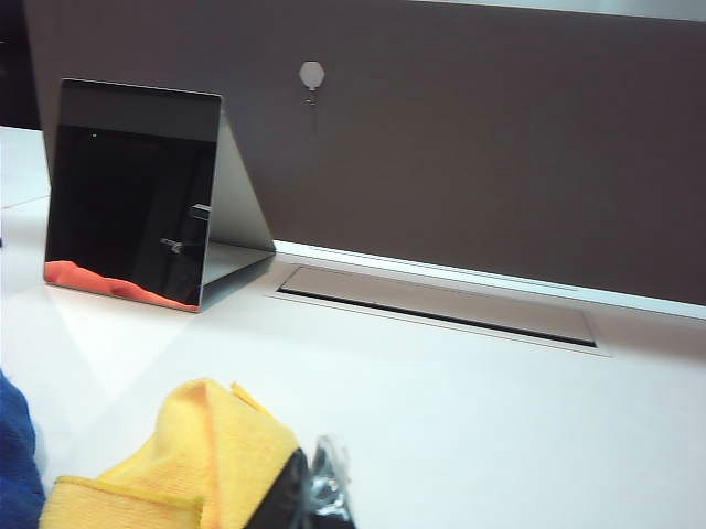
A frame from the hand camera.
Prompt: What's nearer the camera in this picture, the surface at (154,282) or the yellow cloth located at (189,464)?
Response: the yellow cloth located at (189,464)

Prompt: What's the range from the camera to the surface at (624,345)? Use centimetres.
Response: about 55.4cm

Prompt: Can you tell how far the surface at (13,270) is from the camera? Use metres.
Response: about 0.601m

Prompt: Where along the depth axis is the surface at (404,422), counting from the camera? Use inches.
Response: about 15.6in

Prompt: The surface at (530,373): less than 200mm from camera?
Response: nope

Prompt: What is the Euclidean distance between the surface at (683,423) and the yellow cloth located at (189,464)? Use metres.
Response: about 0.400m

